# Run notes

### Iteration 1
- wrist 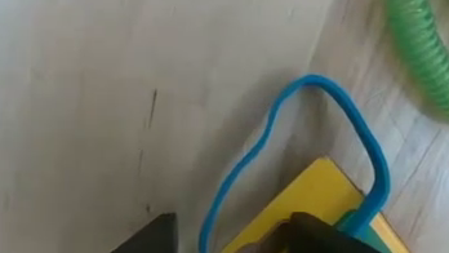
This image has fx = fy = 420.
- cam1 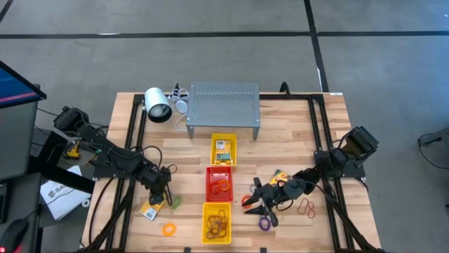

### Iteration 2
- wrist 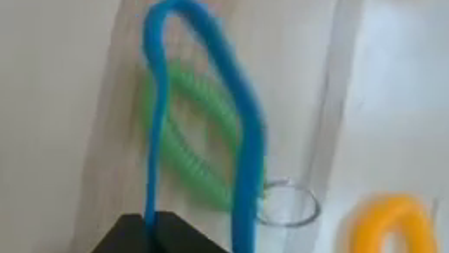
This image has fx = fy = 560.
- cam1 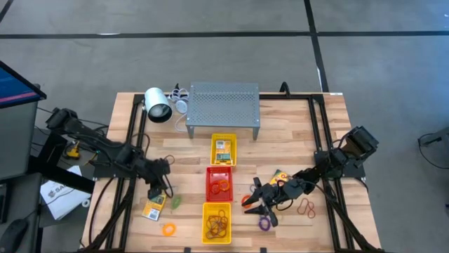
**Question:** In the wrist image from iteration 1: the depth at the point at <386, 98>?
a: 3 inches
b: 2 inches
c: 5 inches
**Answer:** c

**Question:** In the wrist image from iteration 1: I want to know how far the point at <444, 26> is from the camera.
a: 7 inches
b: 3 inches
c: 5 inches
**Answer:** c

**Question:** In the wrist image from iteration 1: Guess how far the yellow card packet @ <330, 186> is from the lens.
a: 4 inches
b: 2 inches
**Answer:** a

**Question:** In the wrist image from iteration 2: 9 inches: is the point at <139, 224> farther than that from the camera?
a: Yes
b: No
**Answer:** b

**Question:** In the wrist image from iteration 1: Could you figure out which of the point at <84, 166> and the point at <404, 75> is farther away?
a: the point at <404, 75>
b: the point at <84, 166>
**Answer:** a

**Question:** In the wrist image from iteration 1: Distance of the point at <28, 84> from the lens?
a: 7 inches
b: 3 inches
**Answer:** b

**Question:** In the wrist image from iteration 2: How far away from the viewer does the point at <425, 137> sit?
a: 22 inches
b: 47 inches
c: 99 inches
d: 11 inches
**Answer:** d

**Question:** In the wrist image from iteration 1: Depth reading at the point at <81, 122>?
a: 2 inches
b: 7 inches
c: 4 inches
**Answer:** c

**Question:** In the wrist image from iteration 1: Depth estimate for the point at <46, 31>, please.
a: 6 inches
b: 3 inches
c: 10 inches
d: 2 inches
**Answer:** b

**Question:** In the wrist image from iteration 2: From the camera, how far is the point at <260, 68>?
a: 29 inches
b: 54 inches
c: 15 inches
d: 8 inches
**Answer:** d

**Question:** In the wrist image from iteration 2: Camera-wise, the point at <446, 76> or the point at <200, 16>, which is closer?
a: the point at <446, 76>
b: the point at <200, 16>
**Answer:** b

